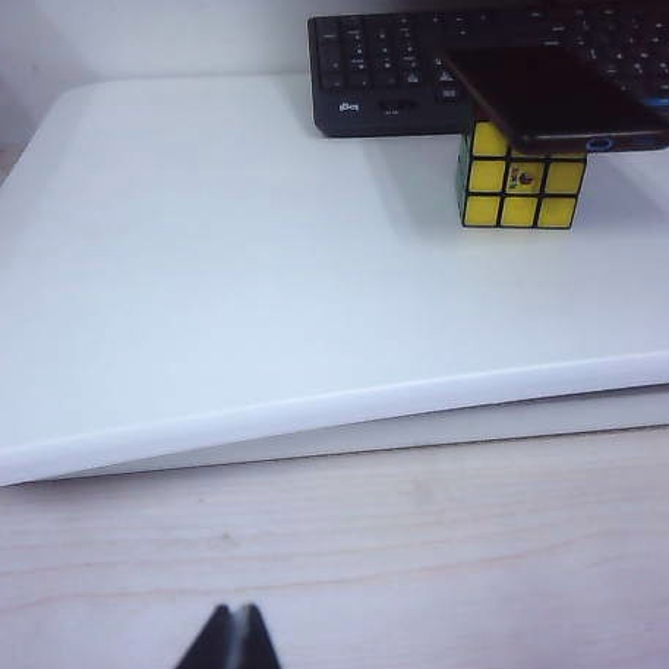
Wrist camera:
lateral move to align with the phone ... right 12.2cm
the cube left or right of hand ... right
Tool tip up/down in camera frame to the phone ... up
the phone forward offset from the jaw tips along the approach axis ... 27.8cm
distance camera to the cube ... 35.0cm
